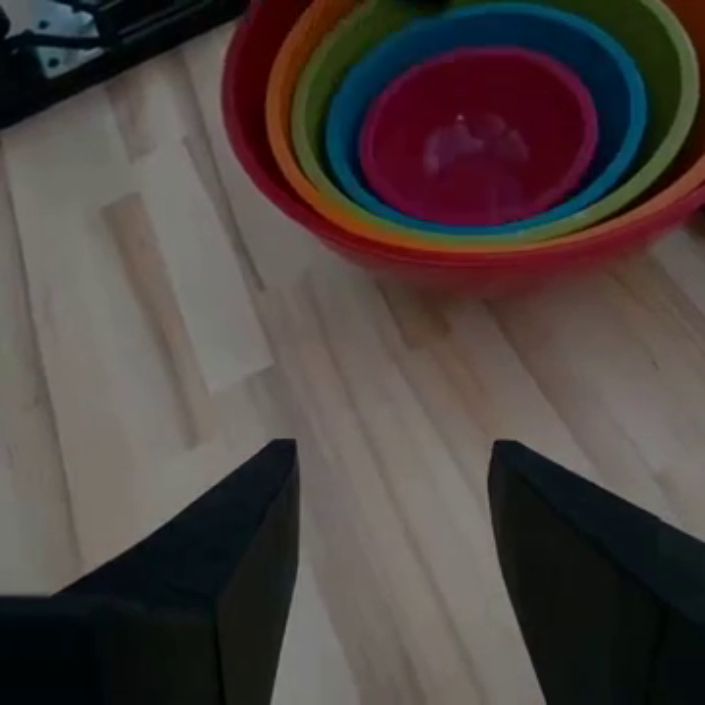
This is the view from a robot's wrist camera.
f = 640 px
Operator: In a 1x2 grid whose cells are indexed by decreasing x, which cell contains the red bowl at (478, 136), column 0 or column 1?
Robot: column 0
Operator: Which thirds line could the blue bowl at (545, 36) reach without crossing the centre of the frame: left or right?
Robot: right
